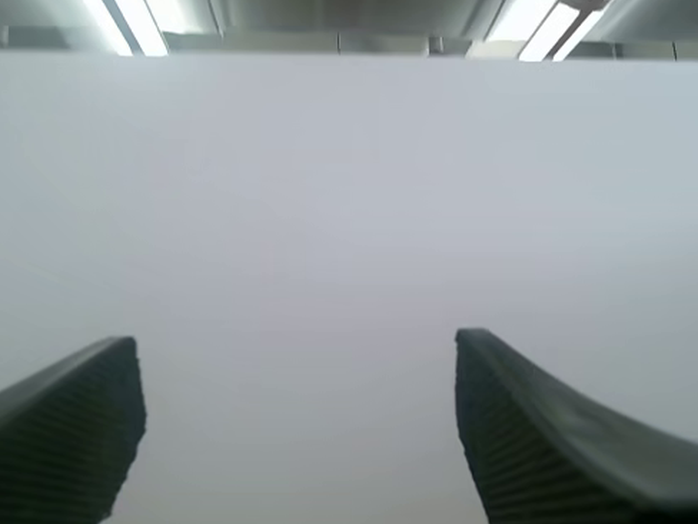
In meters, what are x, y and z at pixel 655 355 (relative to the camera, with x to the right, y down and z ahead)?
(0.302, 0.092, 0.549)

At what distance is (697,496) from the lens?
0.169 ft

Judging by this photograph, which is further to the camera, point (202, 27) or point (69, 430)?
point (202, 27)

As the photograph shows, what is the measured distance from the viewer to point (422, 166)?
22.29 inches

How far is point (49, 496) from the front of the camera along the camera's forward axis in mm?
89

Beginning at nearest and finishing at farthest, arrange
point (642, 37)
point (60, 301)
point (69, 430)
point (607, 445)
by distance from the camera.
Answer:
1. point (607, 445)
2. point (69, 430)
3. point (60, 301)
4. point (642, 37)

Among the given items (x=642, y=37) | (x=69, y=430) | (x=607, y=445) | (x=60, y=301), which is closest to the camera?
(x=607, y=445)

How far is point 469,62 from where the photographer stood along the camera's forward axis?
23.37 inches

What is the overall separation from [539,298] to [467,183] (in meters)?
0.134

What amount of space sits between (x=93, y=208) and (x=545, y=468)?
1.811 feet

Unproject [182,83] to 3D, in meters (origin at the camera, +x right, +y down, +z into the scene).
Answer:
(-0.176, -0.189, 0.581)

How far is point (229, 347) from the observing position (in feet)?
1.737

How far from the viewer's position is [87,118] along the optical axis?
1.863ft

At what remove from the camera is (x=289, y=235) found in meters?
0.549

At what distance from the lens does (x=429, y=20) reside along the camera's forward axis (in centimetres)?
248.9

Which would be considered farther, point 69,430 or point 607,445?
point 69,430

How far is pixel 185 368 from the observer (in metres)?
0.524

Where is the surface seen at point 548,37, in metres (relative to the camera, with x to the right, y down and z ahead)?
(0.858, -0.964, 2.319)

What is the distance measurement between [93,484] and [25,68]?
0.615m

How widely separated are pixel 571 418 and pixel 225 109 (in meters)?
0.554

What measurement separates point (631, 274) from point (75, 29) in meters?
2.989

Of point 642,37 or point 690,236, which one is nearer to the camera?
point 690,236

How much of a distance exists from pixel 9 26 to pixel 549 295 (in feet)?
10.222
